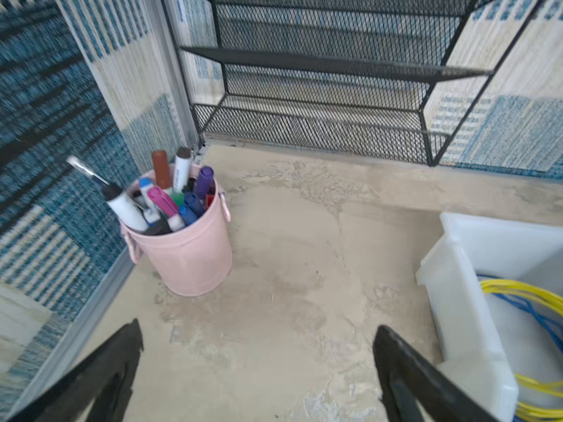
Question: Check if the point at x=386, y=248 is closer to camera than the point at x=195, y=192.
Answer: no

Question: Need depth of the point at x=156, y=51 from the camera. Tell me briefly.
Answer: The point at x=156, y=51 sits about 36.6 centimetres away.

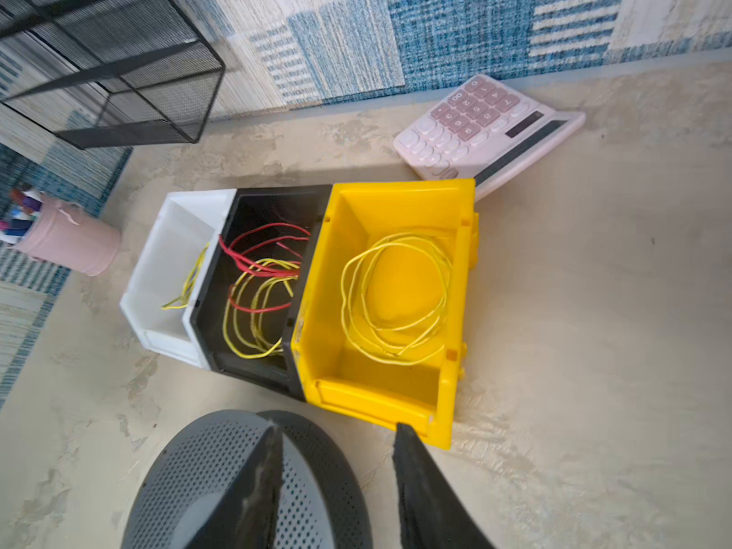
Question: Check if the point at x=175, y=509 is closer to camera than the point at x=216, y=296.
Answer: yes

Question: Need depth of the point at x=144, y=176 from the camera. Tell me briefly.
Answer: The point at x=144, y=176 sits about 56.8 centimetres away.

